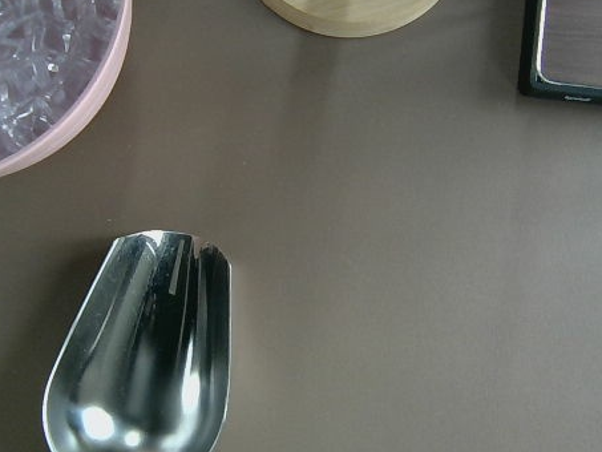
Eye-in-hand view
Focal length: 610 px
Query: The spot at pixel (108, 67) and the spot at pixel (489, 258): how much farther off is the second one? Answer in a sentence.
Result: In this image, the spot at pixel (489, 258) is behind the spot at pixel (108, 67) by roughly 0.092 m.
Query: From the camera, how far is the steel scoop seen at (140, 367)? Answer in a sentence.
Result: The distance between the lens and the steel scoop seen at (140, 367) is 0.347 m.
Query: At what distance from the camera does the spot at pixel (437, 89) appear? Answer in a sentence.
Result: The spot at pixel (437, 89) is at a depth of 0.389 m.
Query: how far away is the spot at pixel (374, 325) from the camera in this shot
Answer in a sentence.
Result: The distance from the camera to the spot at pixel (374, 325) is 0.375 m.
